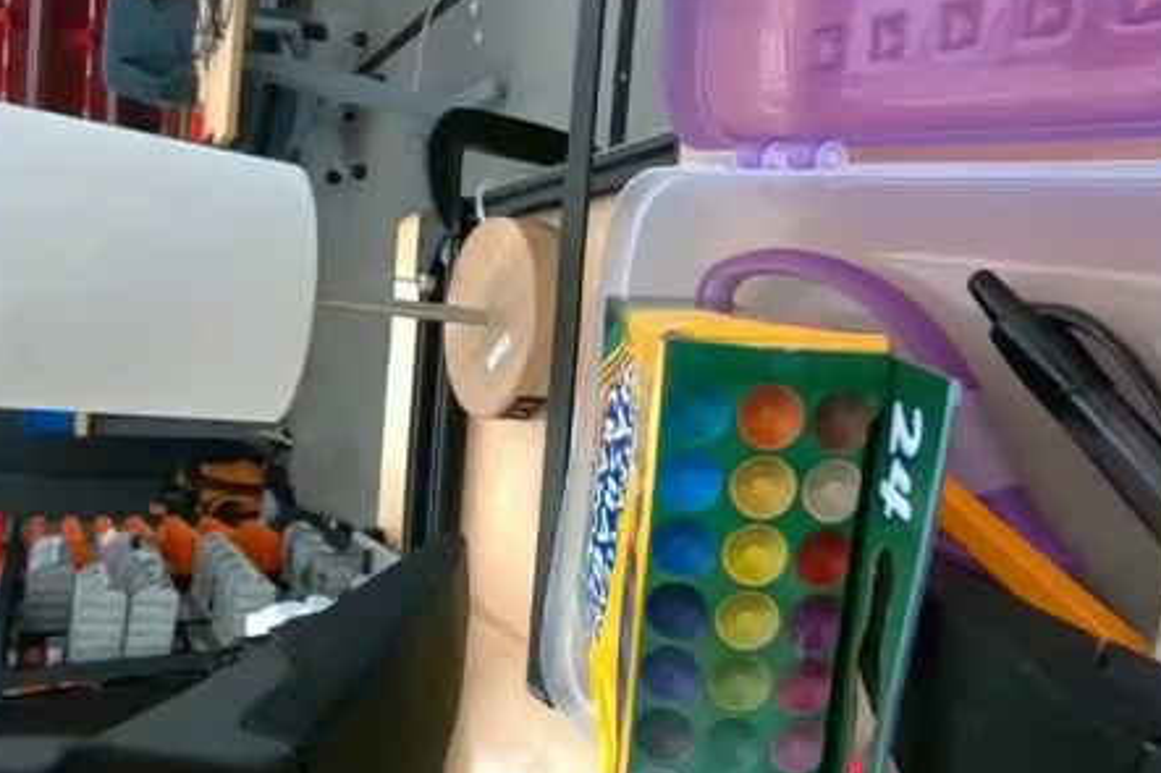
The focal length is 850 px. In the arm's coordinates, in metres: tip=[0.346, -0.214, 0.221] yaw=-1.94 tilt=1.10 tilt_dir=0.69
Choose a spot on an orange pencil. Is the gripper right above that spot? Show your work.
Orange pencil: pixel (1041, 575)
Spot straight below the gripper: (952, 552)
Offset right in the picture ≈ 0.014 m
Offset up in the picture ≈ -0.003 m
Picture right, in the arm's axes = (cos(yaw), sin(yaw)) = (cos(-1.94), sin(-1.94)) = (-0.361, -0.933)
Picture up, in the arm's axes = (-sin(yaw), cos(yaw)) = (0.933, -0.361)
Move = offset right × picture right + offset up × picture up = 0.014 × (-0.361, -0.933) + (-0.003) × (0.933, -0.361) = (-0.008, -0.012) m
New position = tip + move = (0.346, -0.214) + (-0.008, -0.012) = (0.338, -0.226) m
Length of the move = √((-0.008)² + (-0.012)²) = 0.014 m
Lined up (within 0.02 m)? 0.014 < 0.02, so yes
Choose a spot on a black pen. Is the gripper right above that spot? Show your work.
Black pen: pixel (1081, 376)
Spot straight below the gripper: (952, 552)
Offset right in the picture ≈ 0.017 m
Offset up in the picture ≈ 0.027 m
Picture right, in the arm's axes = (cos(yaw), sin(yaw)) = (cos(-1.94), sin(-1.94)) = (-0.361, -0.933)
Picture up, in the arm's axes = (-sin(yaw), cos(yaw)) = (0.933, -0.361)
Move = offset right × picture right + offset up × picture up = 0.017 × (-0.361, -0.933) + 0.027 × (0.933, -0.361) = (0.019, -0.026) m
New position = tip + move = (0.346, -0.214) + (0.019, -0.026) = (0.365, -0.240) m
Length of the move = √(0.019² + (-0.026)²) = 0.032 m
Lined up (within 0.02 m)? 0.032 ≥ 0.02, so no
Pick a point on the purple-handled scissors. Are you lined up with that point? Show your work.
Purple-handled scissors: pixel (845, 300)
Spot straight below the gripper: (952, 552)
Offset right in the picture ≈ -0.025 m
Offset up in the picture ≈ 0.047 m
Picture right, in the arm's axes = (cos(yaw), sin(yaw)) = (cos(-1.94), sin(-1.94)) = (-0.361, -0.933)
Picture up, in the arm's axes = (-sin(yaw), cos(yaw)) = (0.933, -0.361)
Move = offset right × picture right + offset up × picture up = -0.025 × (-0.361, -0.933) + 0.047 × (0.933, -0.361) = (0.053, 0.006) m
New position = tip + move = (0.346, -0.214) + (0.053, 0.006) = (0.399, -0.208) m
Length of the move = √(0.053² + 0.006²) = 0.053 m
Lined up (within 0.02 m)? 0.053 ≥ 0.02, so no
